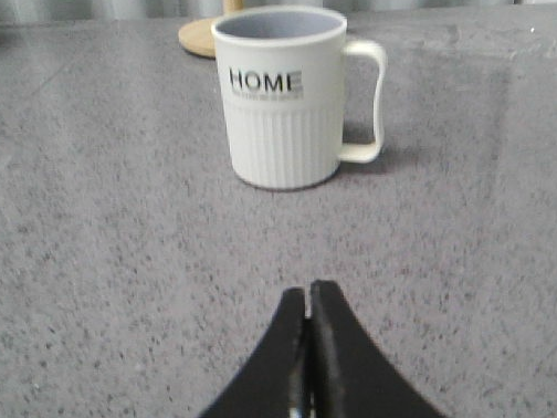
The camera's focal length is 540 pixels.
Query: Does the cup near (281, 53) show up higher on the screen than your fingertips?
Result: Yes.
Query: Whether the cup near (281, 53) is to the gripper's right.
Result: No.
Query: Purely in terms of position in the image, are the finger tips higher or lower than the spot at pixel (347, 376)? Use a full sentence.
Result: The finger tips are higher in the image.
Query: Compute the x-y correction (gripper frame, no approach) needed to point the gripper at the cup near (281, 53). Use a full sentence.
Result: To center the cup near (281, 53) on the tool axis, the gripper moves 0.016 meters left and 0.028 meters up.
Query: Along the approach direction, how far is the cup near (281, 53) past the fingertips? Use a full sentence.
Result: The axial distance from the jaws to the cup near (281, 53) is 0.213 meters.
